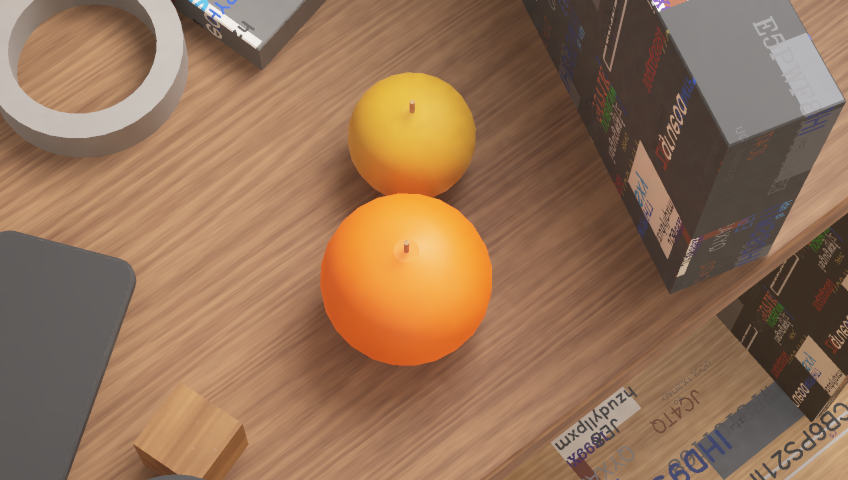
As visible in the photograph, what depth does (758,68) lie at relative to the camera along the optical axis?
763 mm

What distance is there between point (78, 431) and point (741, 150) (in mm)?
345

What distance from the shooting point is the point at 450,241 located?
0.85 meters

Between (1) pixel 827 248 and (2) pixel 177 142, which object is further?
(1) pixel 827 248

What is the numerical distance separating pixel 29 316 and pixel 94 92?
0.13m

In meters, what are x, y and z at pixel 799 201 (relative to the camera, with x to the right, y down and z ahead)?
(0.192, -0.020, 0.934)

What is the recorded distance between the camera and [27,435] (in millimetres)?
875

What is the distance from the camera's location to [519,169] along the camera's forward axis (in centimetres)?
93.9

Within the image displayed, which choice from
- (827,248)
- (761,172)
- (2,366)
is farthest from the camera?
(827,248)

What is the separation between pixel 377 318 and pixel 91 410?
155 mm

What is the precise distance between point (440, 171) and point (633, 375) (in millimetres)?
144

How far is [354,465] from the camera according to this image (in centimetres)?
88.0

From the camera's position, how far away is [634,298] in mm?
914

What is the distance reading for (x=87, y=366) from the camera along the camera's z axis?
889mm

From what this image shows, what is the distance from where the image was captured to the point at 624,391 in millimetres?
1709

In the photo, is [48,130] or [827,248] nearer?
[48,130]

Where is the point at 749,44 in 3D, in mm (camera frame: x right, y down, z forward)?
(137, -82, 767)

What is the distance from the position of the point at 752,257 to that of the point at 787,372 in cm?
78.6

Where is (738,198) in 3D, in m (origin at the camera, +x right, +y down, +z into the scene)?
(0.141, -0.019, 0.818)

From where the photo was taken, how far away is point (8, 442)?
2.868 feet

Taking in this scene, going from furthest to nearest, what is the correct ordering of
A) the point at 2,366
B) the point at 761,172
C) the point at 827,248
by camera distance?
the point at 827,248, the point at 2,366, the point at 761,172

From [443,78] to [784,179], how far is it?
0.698 ft

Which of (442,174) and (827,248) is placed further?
(827,248)
